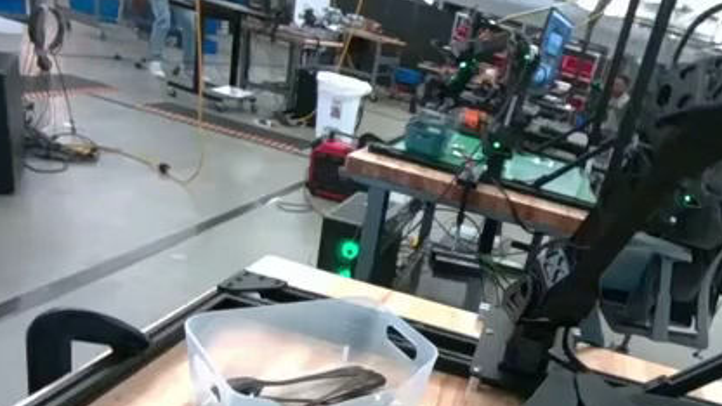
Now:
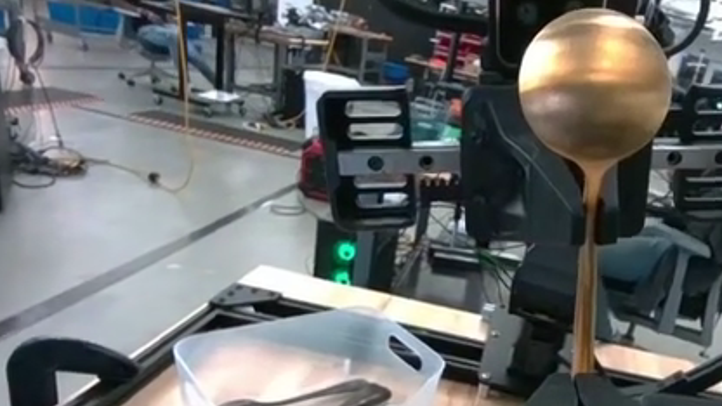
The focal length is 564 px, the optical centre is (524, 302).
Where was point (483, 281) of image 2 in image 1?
[483, 287]
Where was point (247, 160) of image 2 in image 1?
[256, 156]
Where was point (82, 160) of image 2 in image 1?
[94, 148]
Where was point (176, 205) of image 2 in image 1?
[184, 196]
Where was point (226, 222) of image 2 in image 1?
[233, 216]
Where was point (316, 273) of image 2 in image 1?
[320, 267]
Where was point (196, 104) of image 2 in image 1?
[210, 99]
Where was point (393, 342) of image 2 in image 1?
[391, 332]
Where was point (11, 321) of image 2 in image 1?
[15, 302]
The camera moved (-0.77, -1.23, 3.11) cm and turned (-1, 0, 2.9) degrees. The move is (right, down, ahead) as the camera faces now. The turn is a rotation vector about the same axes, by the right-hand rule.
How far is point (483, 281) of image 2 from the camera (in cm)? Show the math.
Match in image 1: (483, 287)
Lens distortion: small
With the camera's turn undone = (483, 287) rotated by (1, 0, -2.9) degrees = (482, 279)
Disparity in y = 279 - 281 = -2 px, too small to triangulate
Depth ≈ 270.4 cm
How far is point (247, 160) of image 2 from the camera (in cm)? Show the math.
Match in image 1: (256, 156)
Lens distortion: small
With the camera's turn undone = (256, 156) rotated by (1, 0, -2.9) degrees = (247, 159)
Disparity in y = 159 - 160 = -1 px, too small to triangulate
Depth ≈ 434.8 cm
